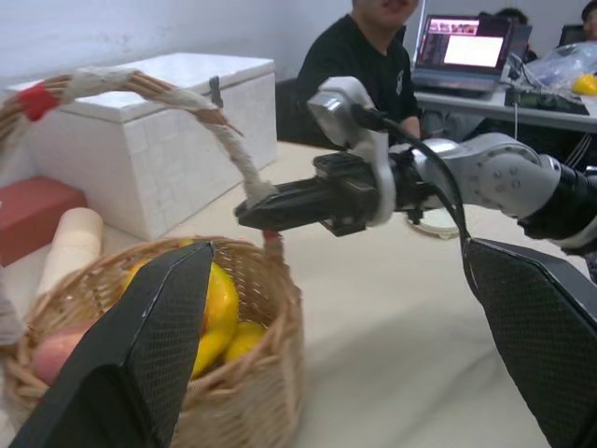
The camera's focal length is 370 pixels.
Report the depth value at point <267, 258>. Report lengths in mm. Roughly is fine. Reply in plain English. I'd say 285 mm.
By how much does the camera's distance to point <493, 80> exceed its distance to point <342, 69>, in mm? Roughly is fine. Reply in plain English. I'd say 248 mm.
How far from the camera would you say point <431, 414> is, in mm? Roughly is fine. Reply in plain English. 301 mm from the camera.
